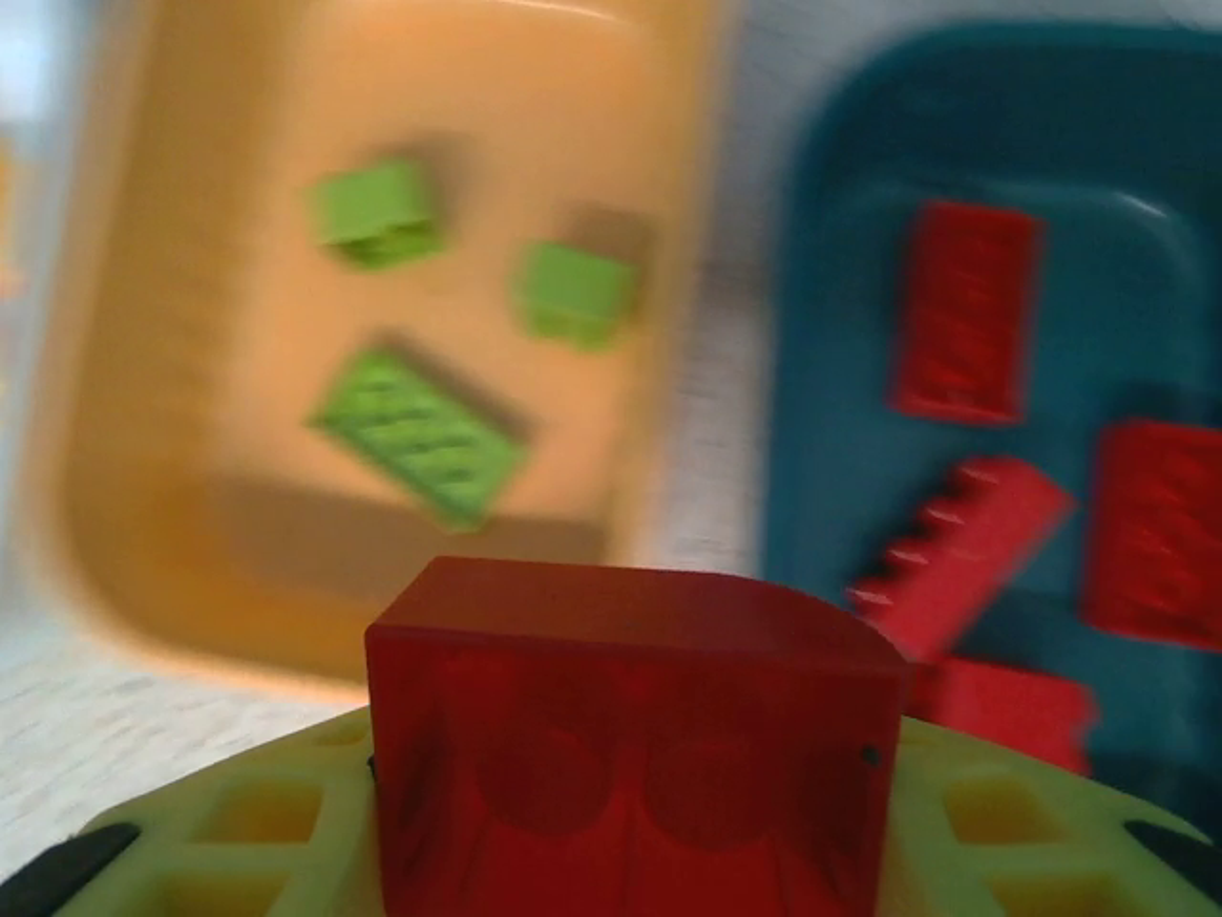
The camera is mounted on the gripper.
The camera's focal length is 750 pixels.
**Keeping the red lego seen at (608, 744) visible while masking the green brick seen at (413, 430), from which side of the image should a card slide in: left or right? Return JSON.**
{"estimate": "left"}

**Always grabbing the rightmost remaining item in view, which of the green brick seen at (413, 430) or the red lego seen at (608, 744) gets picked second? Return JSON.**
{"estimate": "the green brick"}

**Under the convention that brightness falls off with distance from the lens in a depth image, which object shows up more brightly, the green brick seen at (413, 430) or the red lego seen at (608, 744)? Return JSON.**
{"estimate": "the red lego"}

